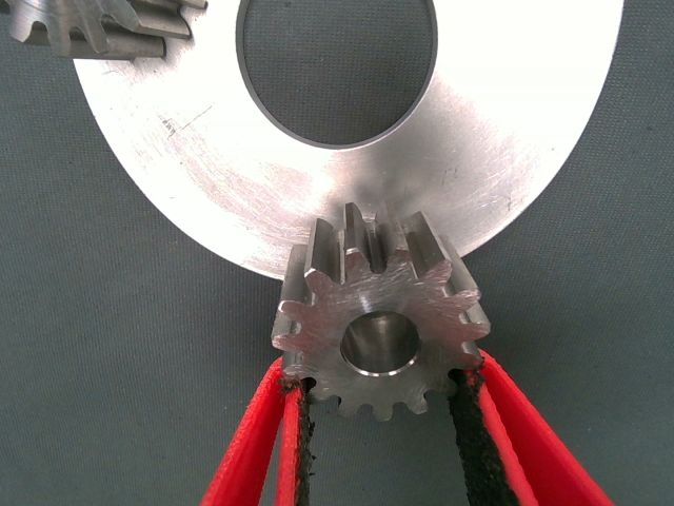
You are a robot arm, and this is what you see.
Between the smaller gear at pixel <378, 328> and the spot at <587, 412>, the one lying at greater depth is the spot at <587, 412>.
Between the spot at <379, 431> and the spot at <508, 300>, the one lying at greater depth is the spot at <379, 431>.
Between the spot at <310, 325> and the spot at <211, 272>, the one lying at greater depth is the spot at <211, 272>.
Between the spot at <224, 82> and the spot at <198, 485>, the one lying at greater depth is the spot at <198, 485>.
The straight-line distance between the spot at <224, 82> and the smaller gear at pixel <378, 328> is 7.3 cm.
